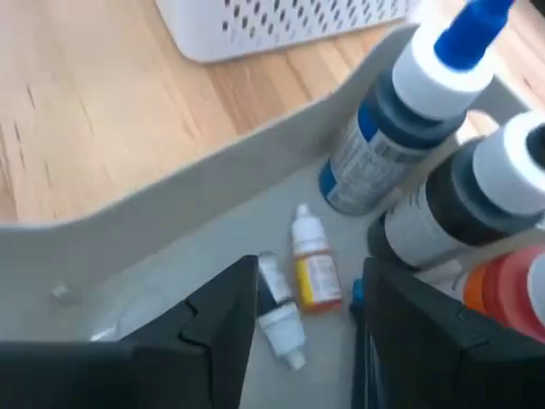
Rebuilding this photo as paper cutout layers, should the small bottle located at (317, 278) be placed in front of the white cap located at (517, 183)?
no

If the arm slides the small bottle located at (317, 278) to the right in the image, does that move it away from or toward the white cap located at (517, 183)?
toward

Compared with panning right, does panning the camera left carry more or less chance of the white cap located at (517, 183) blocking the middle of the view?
less

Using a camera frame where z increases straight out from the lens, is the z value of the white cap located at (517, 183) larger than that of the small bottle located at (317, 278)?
no

